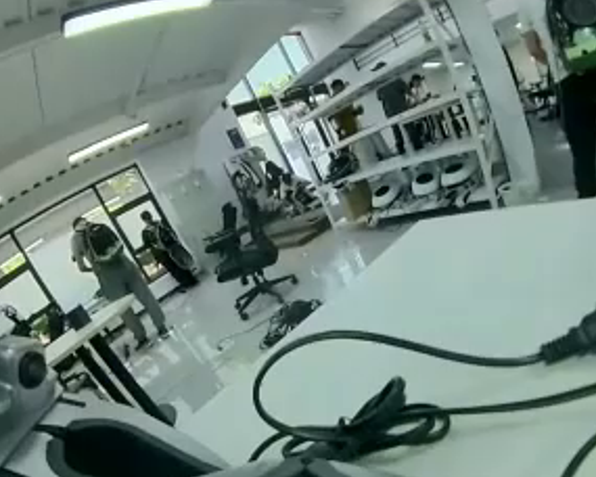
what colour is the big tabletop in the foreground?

white

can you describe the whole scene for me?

it's a tilted view of a bright workshop or office with a shiny floor, large windows and long ceiling lights. a white table with a bundled black cable is up close, and behind it there's an office chair and a tall white shelving unit. several people are standing around in the background.

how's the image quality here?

it's a bit soft and grainy, with bright windows and a slight greenish tint.

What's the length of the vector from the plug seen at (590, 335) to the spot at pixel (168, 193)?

19.5 feet

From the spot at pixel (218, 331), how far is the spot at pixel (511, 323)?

9.3 feet

